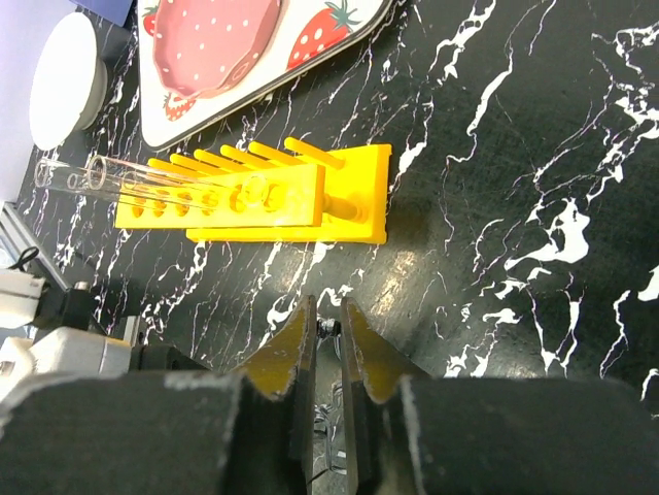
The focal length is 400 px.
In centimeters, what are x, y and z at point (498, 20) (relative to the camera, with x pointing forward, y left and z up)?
(28.5, -11.8, 16.5)

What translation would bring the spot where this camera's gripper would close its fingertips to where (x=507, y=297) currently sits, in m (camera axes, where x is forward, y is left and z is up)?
(0.116, -0.116, -0.011)

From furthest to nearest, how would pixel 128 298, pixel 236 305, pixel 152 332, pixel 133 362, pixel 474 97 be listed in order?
pixel 128 298
pixel 152 332
pixel 236 305
pixel 474 97
pixel 133 362

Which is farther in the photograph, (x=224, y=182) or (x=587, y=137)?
(x=224, y=182)

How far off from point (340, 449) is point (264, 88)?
1.090 feet

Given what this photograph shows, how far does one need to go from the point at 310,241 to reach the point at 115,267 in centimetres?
32.7

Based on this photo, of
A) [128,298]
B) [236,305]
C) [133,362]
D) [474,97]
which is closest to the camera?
[133,362]

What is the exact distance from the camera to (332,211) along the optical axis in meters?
0.275

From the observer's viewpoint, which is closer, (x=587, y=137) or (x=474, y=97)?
(x=587, y=137)

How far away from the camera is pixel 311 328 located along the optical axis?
110 millimetres

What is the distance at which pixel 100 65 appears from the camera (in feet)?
1.877

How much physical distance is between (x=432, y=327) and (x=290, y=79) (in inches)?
10.56

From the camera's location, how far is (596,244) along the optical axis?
0.240 m

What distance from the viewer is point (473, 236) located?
281mm

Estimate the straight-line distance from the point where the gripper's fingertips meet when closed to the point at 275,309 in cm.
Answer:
23.4

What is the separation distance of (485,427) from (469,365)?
0.264m

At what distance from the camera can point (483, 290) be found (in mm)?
274

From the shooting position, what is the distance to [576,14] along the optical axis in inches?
10.15

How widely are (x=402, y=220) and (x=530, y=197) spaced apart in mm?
92

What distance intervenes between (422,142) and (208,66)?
275mm

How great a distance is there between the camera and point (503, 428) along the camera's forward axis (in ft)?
0.102

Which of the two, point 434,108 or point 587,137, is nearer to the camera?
point 587,137

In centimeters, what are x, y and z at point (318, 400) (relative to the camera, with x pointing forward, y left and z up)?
(33.9, 1.3, -12.5)

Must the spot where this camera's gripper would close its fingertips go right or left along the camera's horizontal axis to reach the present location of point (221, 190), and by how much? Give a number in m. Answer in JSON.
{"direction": "left", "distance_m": 0.080}

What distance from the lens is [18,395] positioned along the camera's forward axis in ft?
0.111

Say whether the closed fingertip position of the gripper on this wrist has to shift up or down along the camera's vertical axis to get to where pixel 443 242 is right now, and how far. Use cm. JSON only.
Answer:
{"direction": "up", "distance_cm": 2.6}

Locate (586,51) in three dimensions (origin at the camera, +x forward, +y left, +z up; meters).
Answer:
(0.252, -0.160, 0.127)
